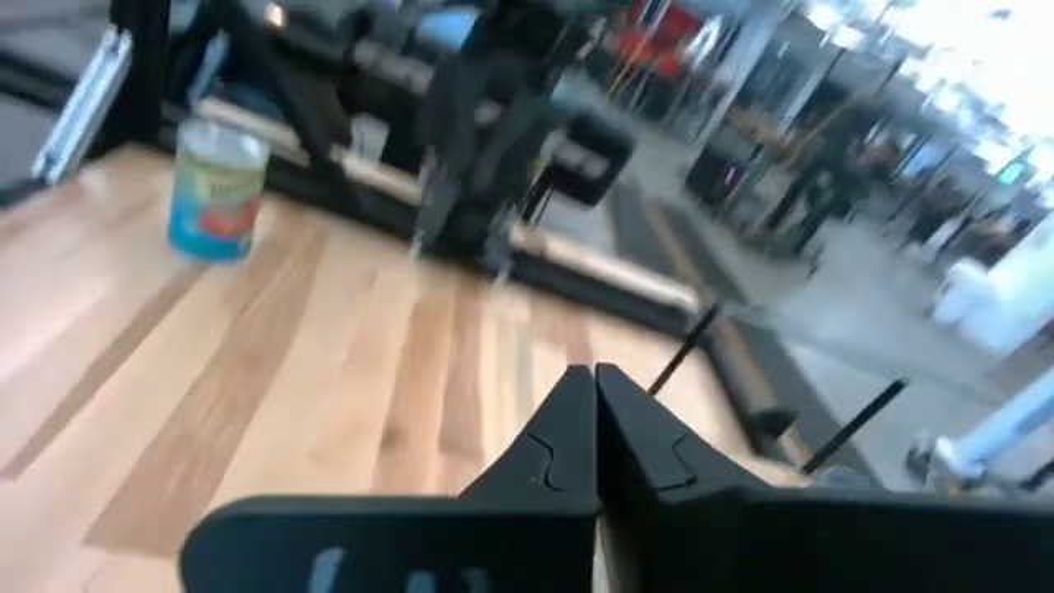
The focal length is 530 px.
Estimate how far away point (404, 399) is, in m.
0.440
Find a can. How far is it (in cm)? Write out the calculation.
Pixel: (221, 155)
Opposite edges: (201, 258), (227, 127)
Apparent span = √((227 − 201)² + (258 − 127)²) = 134 px
Physical span ≈ 11.6 cm
Distance = focal length × physical span ÷ apparent span = 530 × 11.6 ÷ 134 = 45.9 cm
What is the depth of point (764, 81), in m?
4.655
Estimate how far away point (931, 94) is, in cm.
438.8
